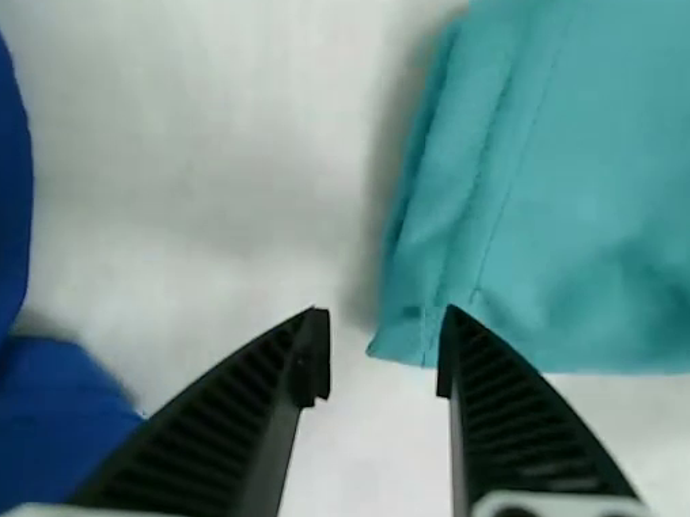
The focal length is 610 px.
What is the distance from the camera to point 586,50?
119 millimetres

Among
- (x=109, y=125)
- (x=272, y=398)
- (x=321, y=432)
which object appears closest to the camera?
(x=272, y=398)

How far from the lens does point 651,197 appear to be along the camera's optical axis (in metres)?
0.13

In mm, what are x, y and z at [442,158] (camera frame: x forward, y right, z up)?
(126, 20, 21)

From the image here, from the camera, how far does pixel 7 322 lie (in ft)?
0.45

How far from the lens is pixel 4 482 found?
12.9 cm

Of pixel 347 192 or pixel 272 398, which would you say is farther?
pixel 347 192

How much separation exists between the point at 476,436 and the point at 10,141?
10.3cm

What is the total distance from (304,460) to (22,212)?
0.09 m

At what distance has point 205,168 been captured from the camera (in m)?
0.13

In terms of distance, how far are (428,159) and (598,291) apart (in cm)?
5.1

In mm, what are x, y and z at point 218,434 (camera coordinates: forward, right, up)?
(94, -19, -27)

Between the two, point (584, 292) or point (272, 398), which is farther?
point (584, 292)

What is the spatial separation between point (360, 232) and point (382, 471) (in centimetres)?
6.9

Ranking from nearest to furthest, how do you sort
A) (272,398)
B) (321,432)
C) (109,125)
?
1. (272,398)
2. (109,125)
3. (321,432)

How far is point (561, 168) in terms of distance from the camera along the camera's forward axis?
129 mm

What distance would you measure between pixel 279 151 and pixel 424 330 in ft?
0.17

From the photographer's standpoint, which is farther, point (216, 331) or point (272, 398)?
point (216, 331)

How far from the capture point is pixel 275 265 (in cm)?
14.1

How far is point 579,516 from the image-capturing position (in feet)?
0.25

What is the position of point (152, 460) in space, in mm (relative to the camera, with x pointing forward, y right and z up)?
(89, -27, -29)

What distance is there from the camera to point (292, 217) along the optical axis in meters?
0.14

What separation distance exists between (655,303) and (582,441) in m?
0.07
